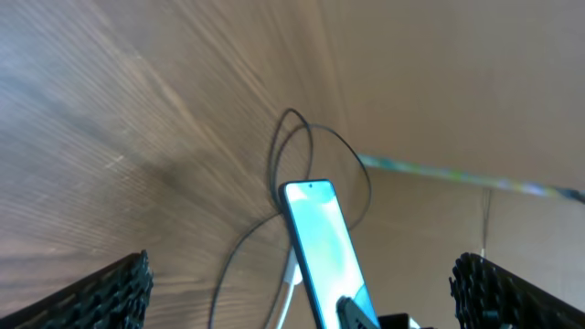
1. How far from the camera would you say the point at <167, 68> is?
28 centimetres, roughly.
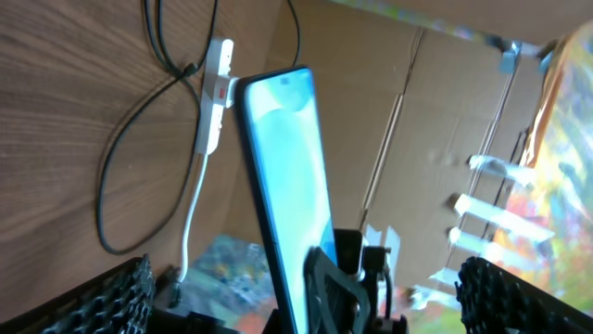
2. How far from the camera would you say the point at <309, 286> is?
17 centimetres, roughly.
